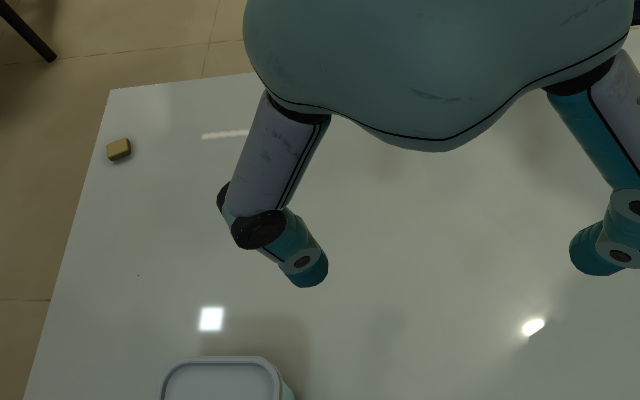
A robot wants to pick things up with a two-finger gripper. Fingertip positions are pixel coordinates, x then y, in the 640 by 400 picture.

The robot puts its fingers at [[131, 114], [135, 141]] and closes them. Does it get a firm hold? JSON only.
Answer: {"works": false, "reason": "slips"}

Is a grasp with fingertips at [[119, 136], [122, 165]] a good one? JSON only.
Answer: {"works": true}

